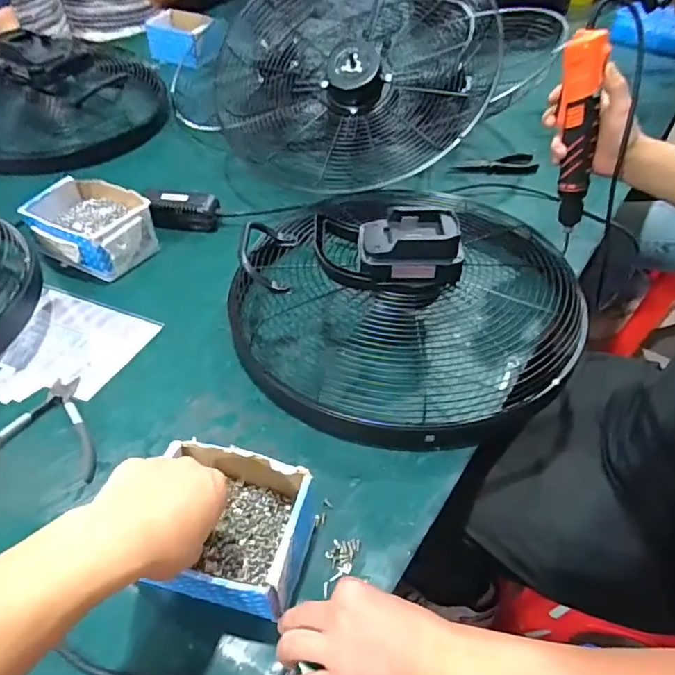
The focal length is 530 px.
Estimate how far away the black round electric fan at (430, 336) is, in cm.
64.1
